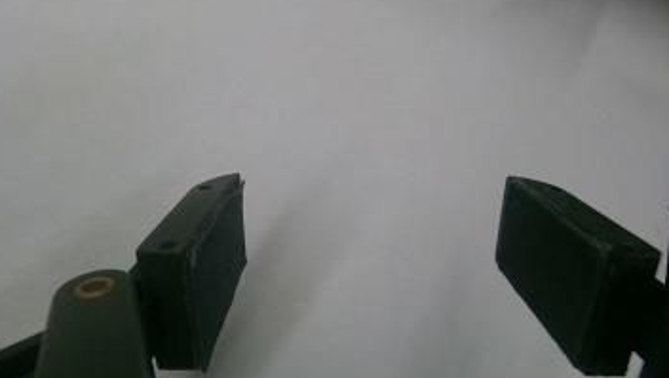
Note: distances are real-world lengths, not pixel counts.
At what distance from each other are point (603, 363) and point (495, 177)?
0.124 m

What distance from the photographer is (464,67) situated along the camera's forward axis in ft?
0.710

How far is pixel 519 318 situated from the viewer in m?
0.162

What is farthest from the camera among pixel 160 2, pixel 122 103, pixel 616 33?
pixel 616 33

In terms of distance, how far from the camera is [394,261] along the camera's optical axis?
155mm

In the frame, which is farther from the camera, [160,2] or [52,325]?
[160,2]

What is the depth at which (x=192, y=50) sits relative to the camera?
0.168 m

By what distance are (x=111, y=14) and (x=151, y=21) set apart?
0.58 inches

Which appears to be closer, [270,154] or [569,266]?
[569,266]

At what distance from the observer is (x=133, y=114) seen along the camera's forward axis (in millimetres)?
148

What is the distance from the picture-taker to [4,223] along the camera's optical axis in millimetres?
120

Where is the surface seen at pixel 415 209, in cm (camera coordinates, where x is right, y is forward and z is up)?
(3.3, 16.8, -0.9)

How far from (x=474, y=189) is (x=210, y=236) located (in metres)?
0.136

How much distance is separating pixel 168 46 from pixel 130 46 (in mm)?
14

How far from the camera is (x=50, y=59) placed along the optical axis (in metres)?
0.146

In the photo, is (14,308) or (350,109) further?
(350,109)

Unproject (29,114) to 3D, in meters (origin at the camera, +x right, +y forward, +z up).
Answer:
(-0.101, 0.136, 0.025)

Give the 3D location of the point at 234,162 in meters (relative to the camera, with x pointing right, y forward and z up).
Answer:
(-0.037, 0.152, 0.010)

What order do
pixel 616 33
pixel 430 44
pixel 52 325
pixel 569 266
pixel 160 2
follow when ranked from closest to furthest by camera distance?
pixel 52 325 → pixel 569 266 → pixel 160 2 → pixel 430 44 → pixel 616 33

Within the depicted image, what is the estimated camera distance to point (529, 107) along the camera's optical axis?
21.9cm

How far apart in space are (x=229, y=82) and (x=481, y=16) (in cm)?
15.8

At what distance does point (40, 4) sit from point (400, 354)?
18.4cm

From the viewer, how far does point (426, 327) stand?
148 millimetres
